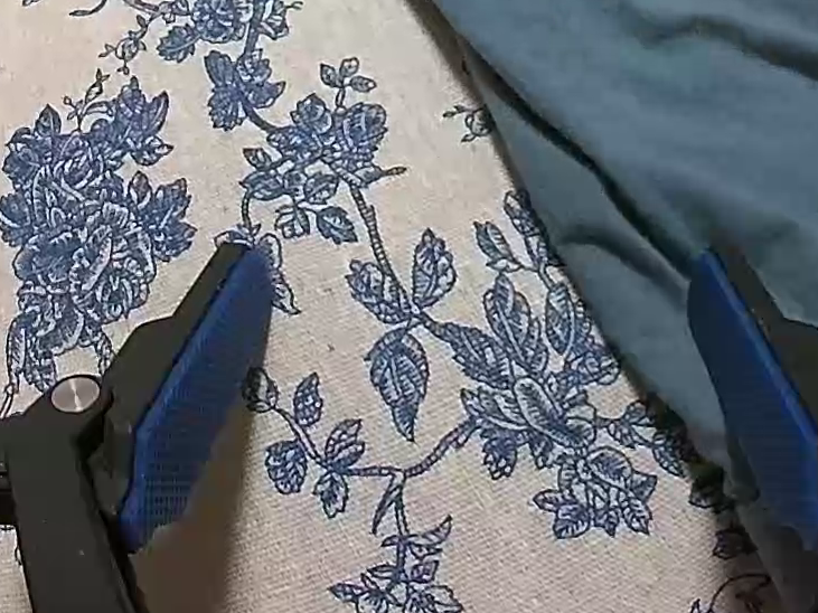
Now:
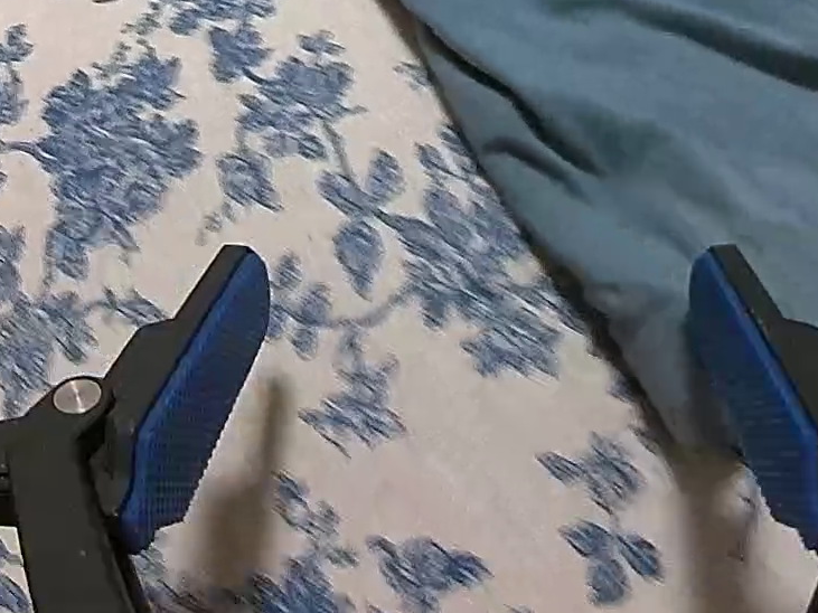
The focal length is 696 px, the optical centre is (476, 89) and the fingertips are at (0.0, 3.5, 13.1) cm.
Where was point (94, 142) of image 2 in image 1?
[63, 207]
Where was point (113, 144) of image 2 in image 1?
[85, 211]
